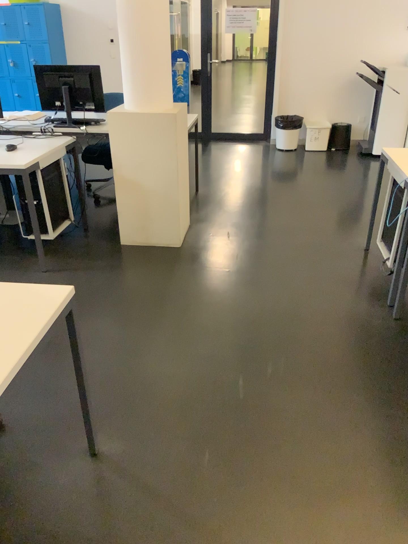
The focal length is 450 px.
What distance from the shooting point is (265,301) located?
8.89ft

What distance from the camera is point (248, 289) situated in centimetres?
285

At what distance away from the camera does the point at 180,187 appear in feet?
11.0

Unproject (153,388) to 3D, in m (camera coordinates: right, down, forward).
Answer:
(-0.23, 0.56, 2.06)

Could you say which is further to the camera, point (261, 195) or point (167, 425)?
point (261, 195)

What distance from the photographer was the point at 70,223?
138 inches

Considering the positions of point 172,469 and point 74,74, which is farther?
point 74,74

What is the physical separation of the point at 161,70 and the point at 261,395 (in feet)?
7.05

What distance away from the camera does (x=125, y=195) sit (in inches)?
128

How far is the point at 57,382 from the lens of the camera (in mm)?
2096

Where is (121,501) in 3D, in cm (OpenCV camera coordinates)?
(-28, 81, 156)

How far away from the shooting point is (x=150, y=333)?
2.44 meters

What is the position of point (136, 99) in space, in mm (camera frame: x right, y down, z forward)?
(-440, -1089, 2977)

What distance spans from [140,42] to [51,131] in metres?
1.20

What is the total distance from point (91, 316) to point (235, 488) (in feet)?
4.37

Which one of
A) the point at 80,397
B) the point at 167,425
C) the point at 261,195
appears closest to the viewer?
the point at 80,397

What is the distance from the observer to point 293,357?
225cm

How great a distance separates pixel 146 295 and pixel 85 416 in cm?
117

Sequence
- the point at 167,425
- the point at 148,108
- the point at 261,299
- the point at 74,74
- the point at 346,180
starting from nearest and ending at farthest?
the point at 167,425 < the point at 261,299 < the point at 148,108 < the point at 74,74 < the point at 346,180

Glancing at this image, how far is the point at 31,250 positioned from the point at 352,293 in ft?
7.54

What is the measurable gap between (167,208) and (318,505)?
227cm

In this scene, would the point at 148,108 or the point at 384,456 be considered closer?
the point at 384,456

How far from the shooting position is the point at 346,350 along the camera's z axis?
2.28m
